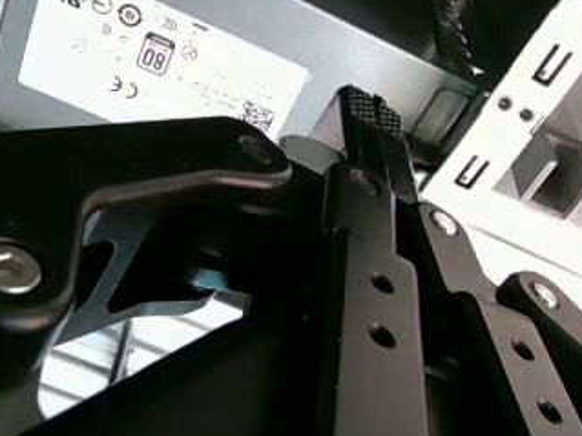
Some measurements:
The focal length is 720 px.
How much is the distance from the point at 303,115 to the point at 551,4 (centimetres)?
7.6
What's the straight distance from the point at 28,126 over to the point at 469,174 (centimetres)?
13.6
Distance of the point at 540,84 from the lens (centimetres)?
18.6
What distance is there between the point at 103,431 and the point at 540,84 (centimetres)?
15.5
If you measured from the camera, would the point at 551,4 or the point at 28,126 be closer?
point at 551,4
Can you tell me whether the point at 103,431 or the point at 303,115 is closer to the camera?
point at 103,431
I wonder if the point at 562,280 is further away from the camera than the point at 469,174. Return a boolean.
True
